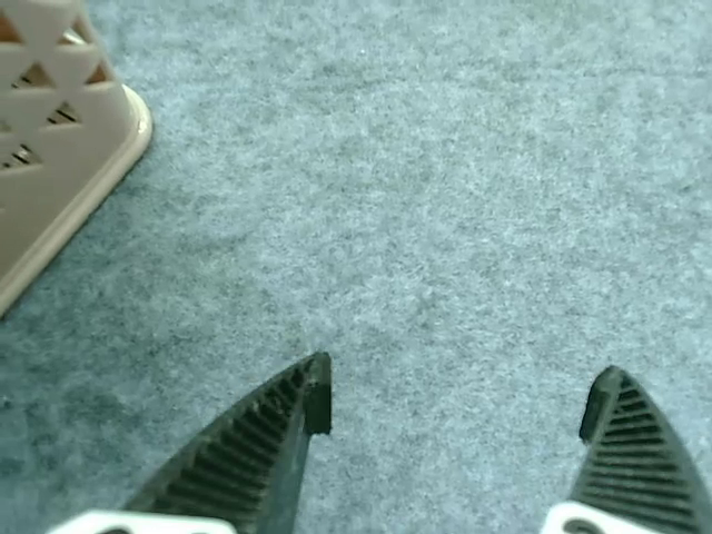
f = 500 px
(1) Work out how far point column 617, row 470 is from the camera's viewpoint.
Solution: The estimated depth of point column 617, row 470 from the camera is 0.085 m.
(2) For this image, determine the depth of point column 37, row 472.
Solution: Looking through the camera, point column 37, row 472 is about 0.174 m away.
(3) Judging from the image, how far is point column 319, row 514 from point column 7, row 126?
Solution: The distance separating point column 319, row 514 and point column 7, row 126 is roughly 0.172 m.
